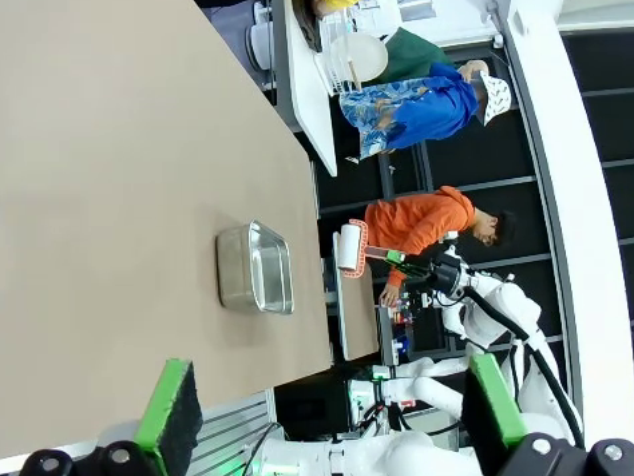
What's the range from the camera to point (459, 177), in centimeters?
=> About 504 cm
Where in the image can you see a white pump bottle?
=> Not visible
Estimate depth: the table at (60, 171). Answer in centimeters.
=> About 36 cm
